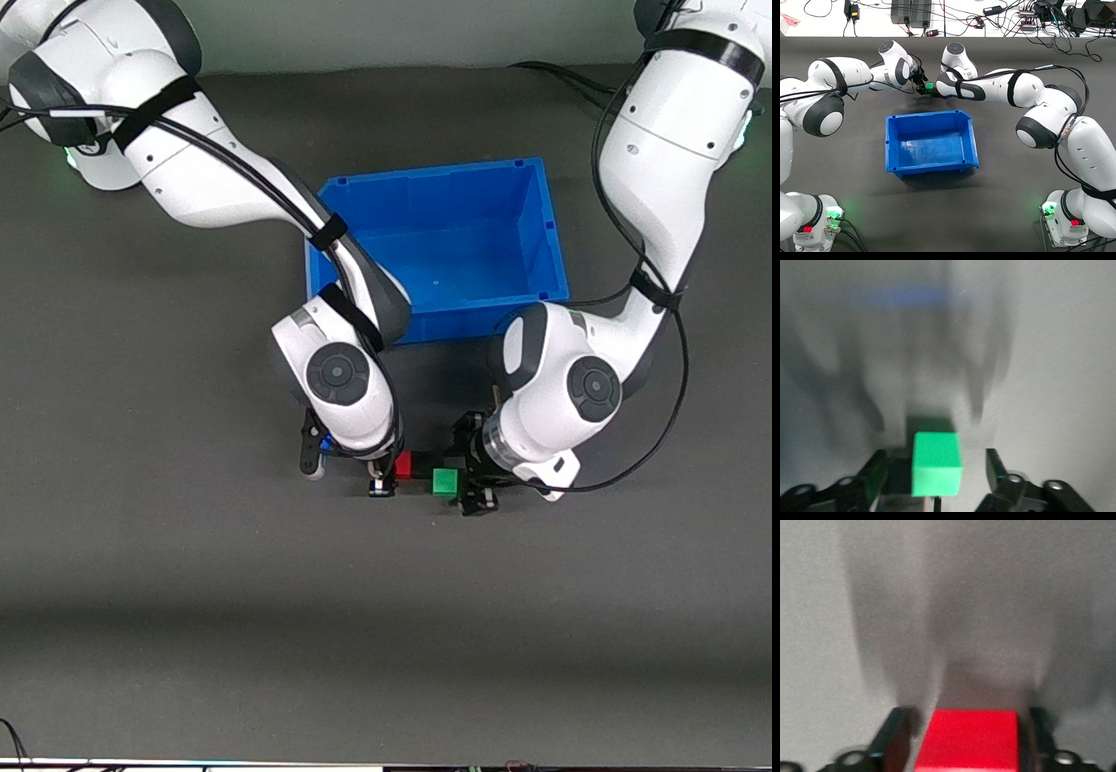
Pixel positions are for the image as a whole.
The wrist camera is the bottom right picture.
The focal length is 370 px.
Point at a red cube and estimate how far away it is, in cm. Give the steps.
Position in the image: (967, 768)
Edge pixels: (914, 769), (1018, 769)
Span in the image = 1018 - 914 = 104 px
True span ≈ 3.4 cm
Depth = focal length · true span / span in the image = 370 · 3.4 / 104 = 12.1 cm
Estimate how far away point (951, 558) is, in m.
0.14
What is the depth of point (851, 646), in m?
0.15
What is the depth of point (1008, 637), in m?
0.14
